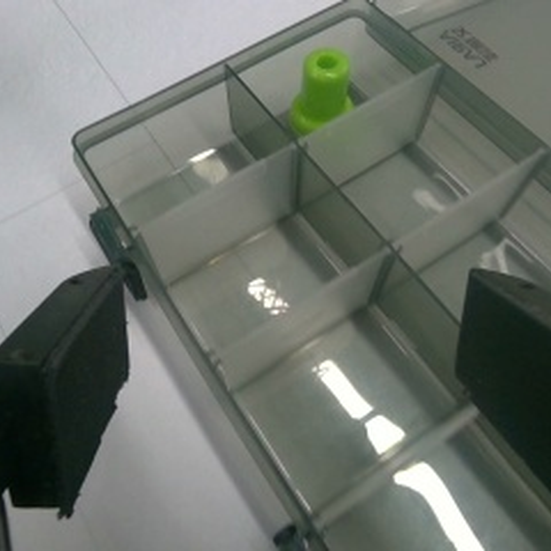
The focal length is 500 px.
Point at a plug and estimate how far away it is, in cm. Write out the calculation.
Position in the image: (322, 88)
Edges: (299, 91), (350, 91)
Apparent size = 350 - 299 = 51 px
True size ≈ 1.9 cm
Depth = focal length · true size / apparent size = 500 · 1.9 / 51 = 18.6 cm
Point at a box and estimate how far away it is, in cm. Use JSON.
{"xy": [221, 212], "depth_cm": 17.4}
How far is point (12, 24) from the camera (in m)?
0.27
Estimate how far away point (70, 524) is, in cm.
16.1
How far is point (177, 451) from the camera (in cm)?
16.8
